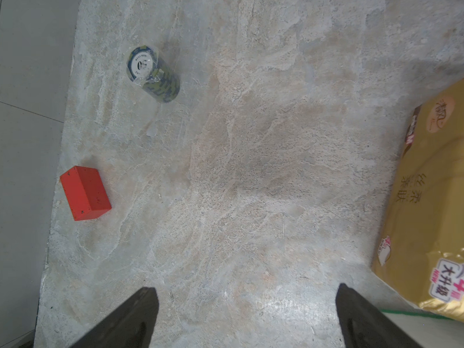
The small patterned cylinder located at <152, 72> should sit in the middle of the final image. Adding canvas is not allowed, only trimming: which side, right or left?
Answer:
right
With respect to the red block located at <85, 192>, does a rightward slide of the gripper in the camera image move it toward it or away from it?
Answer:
away from it
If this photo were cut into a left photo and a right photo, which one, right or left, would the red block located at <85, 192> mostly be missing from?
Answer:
right
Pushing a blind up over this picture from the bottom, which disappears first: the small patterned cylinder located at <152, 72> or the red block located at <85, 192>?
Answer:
the red block
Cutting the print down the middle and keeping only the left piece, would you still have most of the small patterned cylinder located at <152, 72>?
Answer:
yes
